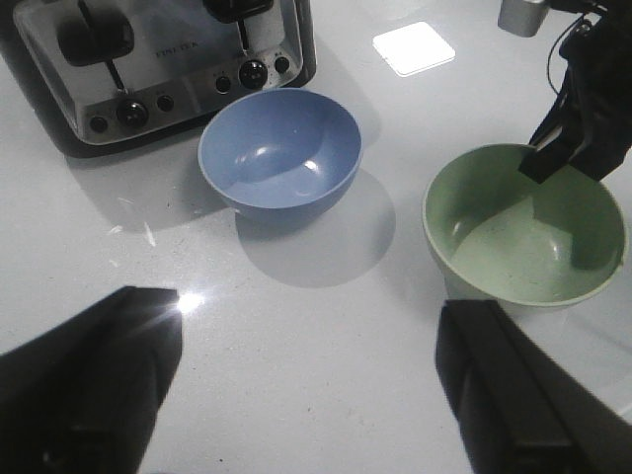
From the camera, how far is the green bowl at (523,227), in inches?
roughly 15 in

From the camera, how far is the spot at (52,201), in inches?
roughly 17 in

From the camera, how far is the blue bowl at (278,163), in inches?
roughly 18 in

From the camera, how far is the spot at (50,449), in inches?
roughly 3 in

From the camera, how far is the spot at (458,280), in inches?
roughly 13 in

